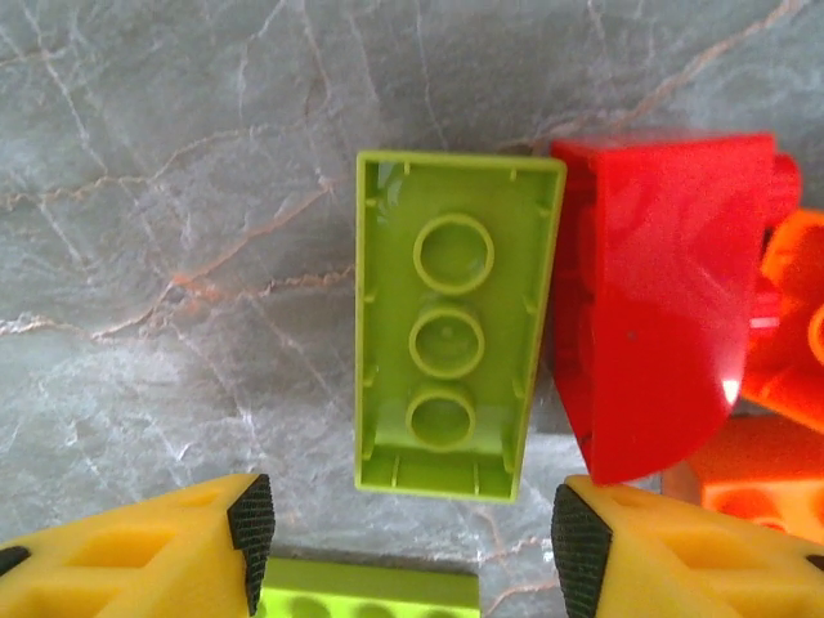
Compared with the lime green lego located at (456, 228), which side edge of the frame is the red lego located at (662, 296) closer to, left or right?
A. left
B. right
B.
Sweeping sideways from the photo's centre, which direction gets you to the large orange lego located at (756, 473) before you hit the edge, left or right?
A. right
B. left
A.
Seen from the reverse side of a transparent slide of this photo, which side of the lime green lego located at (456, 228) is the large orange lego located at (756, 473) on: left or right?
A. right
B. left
B.
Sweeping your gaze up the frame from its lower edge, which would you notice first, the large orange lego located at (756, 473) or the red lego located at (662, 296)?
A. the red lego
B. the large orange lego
B.
